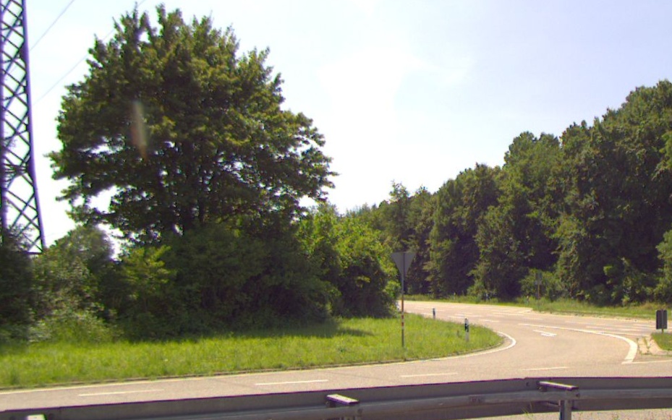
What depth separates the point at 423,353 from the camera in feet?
63.6

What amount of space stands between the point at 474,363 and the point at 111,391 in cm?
752

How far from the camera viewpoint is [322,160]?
95.8 feet

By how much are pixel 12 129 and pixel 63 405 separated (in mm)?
21293

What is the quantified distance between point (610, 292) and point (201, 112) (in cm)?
4663

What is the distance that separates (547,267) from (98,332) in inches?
2476

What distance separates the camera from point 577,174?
6837cm

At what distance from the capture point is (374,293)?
38032 mm

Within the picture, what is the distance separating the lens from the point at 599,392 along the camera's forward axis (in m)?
5.96

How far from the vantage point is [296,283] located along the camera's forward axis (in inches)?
1018

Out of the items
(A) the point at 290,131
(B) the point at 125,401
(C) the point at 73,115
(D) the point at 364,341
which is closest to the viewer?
(B) the point at 125,401

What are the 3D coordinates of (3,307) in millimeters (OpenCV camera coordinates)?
(-9367, 2768, 22180)

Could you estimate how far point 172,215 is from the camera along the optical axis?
27.3 metres

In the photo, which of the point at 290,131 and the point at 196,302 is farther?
the point at 290,131

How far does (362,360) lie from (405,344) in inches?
127

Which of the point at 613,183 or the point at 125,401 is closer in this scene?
the point at 125,401

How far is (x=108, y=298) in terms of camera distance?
886 inches

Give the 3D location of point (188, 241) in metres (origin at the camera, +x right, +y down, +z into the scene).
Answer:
(-4.53, 1.00, 23.55)

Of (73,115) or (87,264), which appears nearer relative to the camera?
(87,264)

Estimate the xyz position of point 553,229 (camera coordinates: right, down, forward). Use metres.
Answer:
(24.04, 1.94, 76.52)

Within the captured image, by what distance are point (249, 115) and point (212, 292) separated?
8.05 m

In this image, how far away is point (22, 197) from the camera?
29786mm

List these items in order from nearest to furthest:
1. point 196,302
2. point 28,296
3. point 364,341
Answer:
point 364,341, point 28,296, point 196,302
